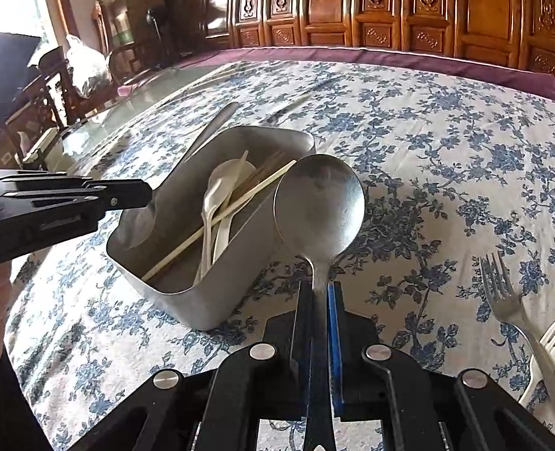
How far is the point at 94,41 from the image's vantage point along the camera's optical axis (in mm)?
1528

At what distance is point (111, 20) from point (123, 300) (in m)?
1.998

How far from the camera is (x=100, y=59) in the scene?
1.514 m

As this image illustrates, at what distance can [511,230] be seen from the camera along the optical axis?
0.736 ft

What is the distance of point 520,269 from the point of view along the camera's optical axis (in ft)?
0.641

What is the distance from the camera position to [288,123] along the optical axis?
438mm

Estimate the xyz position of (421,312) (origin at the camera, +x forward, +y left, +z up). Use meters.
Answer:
(0.199, -0.102, -0.064)

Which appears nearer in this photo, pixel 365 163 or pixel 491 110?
pixel 365 163

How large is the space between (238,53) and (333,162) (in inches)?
58.89

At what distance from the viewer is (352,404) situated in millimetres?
65

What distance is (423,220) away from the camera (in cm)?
25.8

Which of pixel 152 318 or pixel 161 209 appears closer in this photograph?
pixel 152 318

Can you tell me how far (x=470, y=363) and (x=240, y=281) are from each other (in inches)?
6.97

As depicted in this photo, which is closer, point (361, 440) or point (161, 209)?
point (361, 440)

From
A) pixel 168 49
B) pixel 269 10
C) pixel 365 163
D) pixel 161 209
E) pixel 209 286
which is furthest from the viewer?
pixel 168 49

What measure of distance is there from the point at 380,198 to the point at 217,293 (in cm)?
17.9

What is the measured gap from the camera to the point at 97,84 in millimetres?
1510

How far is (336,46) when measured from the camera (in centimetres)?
114.7

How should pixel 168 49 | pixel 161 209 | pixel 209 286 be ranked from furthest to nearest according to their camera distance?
1. pixel 168 49
2. pixel 161 209
3. pixel 209 286

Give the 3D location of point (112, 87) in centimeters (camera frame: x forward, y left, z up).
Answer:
(154.2, 102.9, 80.7)

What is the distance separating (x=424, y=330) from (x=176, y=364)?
0.602 ft

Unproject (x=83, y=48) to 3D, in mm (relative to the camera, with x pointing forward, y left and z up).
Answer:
(1454, 1293, 1092)

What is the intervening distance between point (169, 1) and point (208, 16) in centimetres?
40.1
